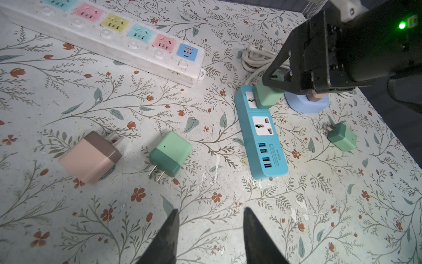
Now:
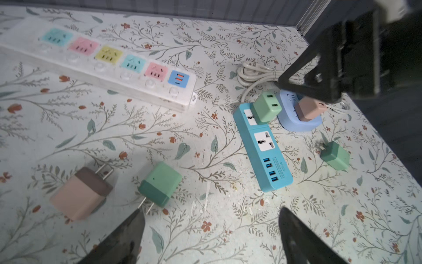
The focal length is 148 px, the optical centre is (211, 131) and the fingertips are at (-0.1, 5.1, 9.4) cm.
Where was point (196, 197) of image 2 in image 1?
[205, 169]
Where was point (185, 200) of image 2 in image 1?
[195, 171]
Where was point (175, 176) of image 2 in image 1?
[186, 146]
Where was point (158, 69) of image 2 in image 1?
[166, 41]
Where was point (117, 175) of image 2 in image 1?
[126, 143]
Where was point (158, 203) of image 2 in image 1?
[169, 171]
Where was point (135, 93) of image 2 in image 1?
[143, 64]
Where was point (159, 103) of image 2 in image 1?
[167, 76]
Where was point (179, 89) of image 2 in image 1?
[188, 62]
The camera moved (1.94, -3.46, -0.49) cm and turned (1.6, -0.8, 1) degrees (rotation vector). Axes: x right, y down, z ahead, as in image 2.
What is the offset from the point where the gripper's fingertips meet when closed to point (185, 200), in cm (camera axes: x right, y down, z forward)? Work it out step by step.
In image 1: (195, 171)
Lens distortion: small, but non-square pixels can throw off triangulation
Depth by eye: about 22.4 cm
Right of the camera: about -3.8 cm
Down from the camera: about 9.6 cm
From the fingertips = (right, down, depth) - fingertips = (-3.8, 9.6, 22.4) - (-0.1, 5.1, 9.4) = (-3.7, 4.5, 13.0) cm
Between the fingers? no
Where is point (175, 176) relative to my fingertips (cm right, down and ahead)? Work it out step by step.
In image 1: (186, 146)
Lens distortion: small
Corrected for the turn = (186, 146) rotated by (-1.6, 0.8, -1) degrees = (188, 151)
Shift in y = 151 - 176 = -25 px
Pixels from centre = 151 - 131 = 20 px
Depth = (focal length * move down - pixels from centre * move ahead) / shift = (148 * (-3.46) - 20 * (-0.49)) / (-25) = (-512.08 - (-9.8)) / (-25) = -502.28 / (-25) = 20.1 cm
Right of the camera: about -4.9 cm
Down from the camera: about 5.7 cm
From the fingertips = (right, down, depth) - fingertips = (-4.9, 5.7, 20.1) - (-0.1, 5.1, 9.4) = (-4.8, 0.6, 10.7) cm
Between the fingers? no
